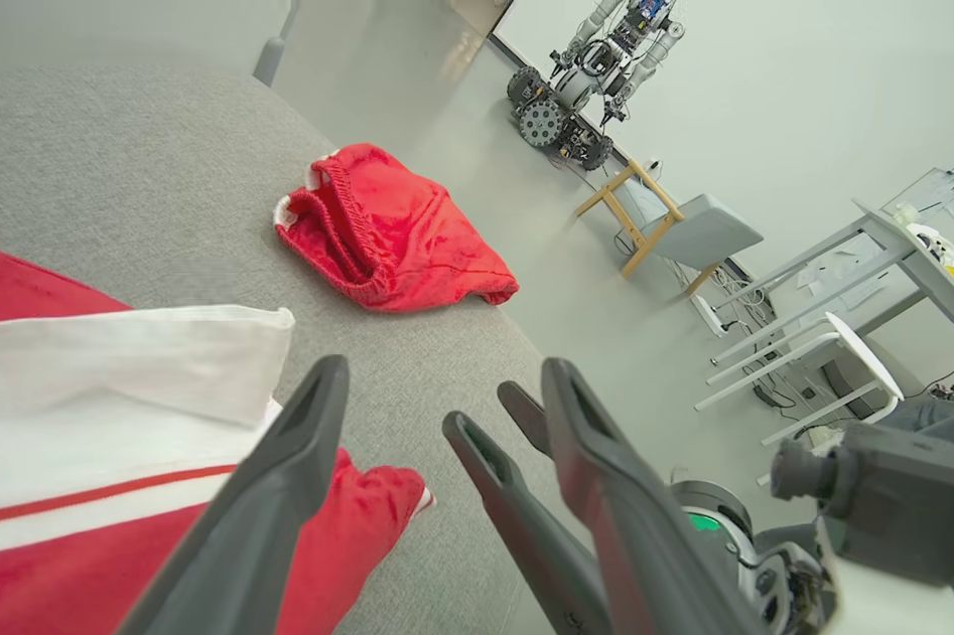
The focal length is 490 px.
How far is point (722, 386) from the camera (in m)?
2.30
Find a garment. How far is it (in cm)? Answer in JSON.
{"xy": [374, 250], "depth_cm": 31.7}
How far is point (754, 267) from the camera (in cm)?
306.9
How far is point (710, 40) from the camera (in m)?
2.77
